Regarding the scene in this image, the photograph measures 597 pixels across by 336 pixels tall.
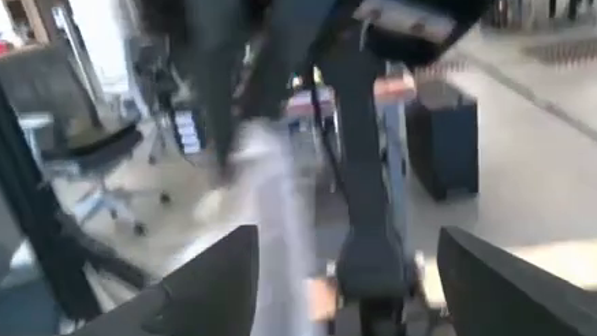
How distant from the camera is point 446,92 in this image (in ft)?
8.315

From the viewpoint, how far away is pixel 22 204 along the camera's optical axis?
461mm

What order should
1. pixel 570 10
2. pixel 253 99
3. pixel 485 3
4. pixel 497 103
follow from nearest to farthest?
1. pixel 253 99
2. pixel 485 3
3. pixel 497 103
4. pixel 570 10

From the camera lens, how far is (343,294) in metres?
0.506

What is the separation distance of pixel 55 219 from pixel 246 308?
459 mm

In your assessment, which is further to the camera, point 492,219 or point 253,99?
point 492,219

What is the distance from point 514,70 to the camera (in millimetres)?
4310

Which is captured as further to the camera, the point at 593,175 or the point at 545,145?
the point at 545,145

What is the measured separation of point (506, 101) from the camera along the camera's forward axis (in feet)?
12.039

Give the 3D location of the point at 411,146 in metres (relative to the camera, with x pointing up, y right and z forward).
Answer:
(0.127, 0.691, 2.690)

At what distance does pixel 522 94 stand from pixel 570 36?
2.019 metres

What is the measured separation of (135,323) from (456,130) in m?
2.441

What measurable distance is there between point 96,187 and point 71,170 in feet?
1.239

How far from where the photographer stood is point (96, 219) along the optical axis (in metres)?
3.039

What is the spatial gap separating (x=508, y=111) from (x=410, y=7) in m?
3.679

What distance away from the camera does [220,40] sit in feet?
0.511

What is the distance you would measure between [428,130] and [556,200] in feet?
2.505

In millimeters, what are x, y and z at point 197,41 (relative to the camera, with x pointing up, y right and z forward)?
(43, -35, 155)

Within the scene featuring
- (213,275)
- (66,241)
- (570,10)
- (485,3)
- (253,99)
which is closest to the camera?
(213,275)

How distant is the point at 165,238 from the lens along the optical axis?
2.642 meters

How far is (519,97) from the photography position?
3714 mm

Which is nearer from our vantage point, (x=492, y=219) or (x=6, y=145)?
(x=6, y=145)

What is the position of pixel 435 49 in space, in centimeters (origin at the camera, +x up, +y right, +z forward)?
(5.9, 6.8, 21.9)
